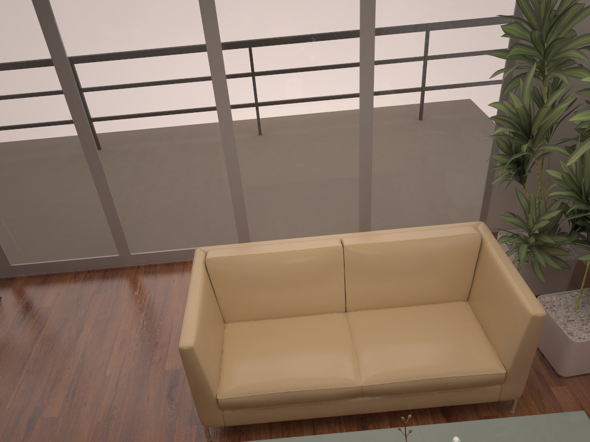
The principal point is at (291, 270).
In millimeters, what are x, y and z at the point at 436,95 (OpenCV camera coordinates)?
(1040, -1251, 3641)

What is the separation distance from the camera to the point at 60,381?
3378mm

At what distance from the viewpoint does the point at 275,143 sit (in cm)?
379

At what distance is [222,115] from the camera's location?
11.9ft

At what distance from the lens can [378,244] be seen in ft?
9.60

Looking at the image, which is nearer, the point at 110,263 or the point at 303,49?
the point at 303,49

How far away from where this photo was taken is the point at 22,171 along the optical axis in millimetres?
3817

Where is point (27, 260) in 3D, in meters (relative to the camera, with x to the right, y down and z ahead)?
(-2.23, -0.08, 4.30)

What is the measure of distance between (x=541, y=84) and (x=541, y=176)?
2.48 ft

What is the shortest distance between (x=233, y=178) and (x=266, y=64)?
0.88 meters

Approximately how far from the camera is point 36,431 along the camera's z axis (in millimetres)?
3071

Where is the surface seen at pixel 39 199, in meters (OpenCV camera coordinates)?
(-1.96, -0.55, 3.96)

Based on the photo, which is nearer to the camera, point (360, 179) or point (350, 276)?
point (350, 276)

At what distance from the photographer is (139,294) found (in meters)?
4.06

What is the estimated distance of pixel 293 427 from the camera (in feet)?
9.70

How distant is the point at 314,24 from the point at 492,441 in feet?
8.85

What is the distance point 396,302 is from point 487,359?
0.62 metres

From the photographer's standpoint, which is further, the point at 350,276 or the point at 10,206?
the point at 10,206

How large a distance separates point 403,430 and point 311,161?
7.50 feet

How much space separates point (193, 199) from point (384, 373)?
2.15m

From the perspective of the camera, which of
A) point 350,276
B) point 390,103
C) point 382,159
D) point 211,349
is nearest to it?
point 211,349

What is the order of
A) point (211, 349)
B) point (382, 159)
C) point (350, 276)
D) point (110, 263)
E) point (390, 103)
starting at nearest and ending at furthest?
point (211, 349) → point (350, 276) → point (390, 103) → point (382, 159) → point (110, 263)

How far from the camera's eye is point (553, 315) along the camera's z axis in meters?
3.13
